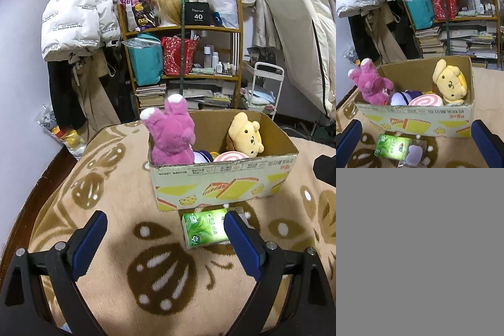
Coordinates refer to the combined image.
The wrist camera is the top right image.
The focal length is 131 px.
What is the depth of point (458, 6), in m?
0.834
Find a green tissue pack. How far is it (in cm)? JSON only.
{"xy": [393, 147], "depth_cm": 25.5}
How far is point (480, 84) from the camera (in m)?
0.353
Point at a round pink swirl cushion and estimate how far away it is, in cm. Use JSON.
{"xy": [427, 101], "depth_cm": 28.3}
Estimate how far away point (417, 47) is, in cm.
117.0
